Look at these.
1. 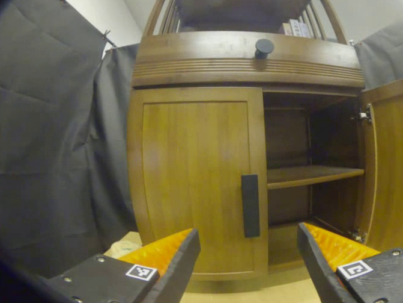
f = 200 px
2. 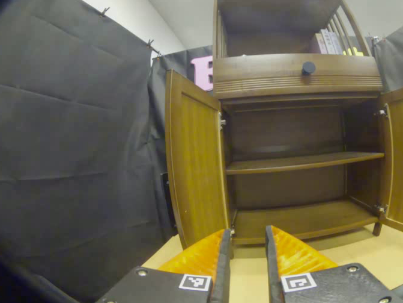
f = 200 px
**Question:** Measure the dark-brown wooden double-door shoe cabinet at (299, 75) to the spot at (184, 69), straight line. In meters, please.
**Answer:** distance from the dark-brown wooden double-door shoe cabinet at (299, 75) to the spot at (184, 69) is roughly 1.910 m

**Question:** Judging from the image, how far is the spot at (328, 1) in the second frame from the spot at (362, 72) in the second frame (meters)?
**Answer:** Straight-line distance, the spot at (328, 1) in the second frame to the spot at (362, 72) in the second frame: 0.556 m.

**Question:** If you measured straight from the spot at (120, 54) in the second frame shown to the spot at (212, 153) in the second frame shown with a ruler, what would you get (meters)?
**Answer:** The vector from the spot at (120, 54) in the second frame shown to the spot at (212, 153) in the second frame shown has a length of 2.005 m.

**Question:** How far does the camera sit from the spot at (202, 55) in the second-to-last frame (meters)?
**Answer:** The range from the camera to the spot at (202, 55) in the second-to-last frame is 0.268 m.

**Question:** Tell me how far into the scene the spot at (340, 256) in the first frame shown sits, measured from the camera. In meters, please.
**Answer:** Seen from the camera, the spot at (340, 256) in the first frame shown lies at a depth of 0.077 m.

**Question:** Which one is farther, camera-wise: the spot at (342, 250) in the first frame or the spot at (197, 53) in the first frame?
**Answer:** Of the two, the spot at (342, 250) in the first frame and the spot at (197, 53) in the first frame, the farther is the spot at (197, 53) in the first frame.

